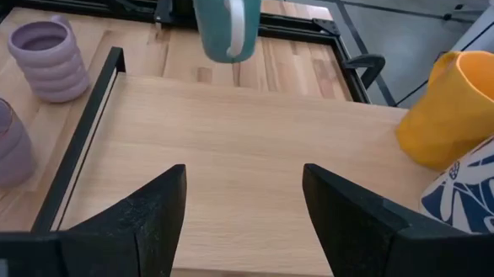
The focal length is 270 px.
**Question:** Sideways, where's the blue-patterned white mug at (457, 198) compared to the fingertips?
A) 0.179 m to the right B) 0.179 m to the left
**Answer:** A)

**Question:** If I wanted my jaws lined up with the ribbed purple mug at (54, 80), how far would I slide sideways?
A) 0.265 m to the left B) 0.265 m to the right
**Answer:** A)

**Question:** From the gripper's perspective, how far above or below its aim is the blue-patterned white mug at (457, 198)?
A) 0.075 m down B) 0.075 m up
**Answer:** A)

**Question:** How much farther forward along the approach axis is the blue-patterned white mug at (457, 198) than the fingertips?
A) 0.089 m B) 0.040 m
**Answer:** A)

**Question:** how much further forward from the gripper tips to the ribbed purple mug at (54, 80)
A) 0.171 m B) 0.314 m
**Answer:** B)

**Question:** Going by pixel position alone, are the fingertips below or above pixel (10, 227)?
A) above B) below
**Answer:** A)

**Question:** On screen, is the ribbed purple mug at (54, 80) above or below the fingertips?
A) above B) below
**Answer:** A)

